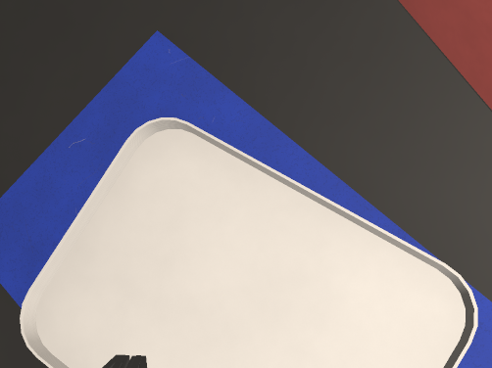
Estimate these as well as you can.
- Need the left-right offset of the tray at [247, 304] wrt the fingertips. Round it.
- For the tray at [247, 304]: 5cm to the right.
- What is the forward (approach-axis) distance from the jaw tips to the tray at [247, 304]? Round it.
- Around 21cm forward.
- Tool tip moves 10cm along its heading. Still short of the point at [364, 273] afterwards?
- Yes.
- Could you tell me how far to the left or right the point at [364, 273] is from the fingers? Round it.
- Best guess: 14cm to the right.
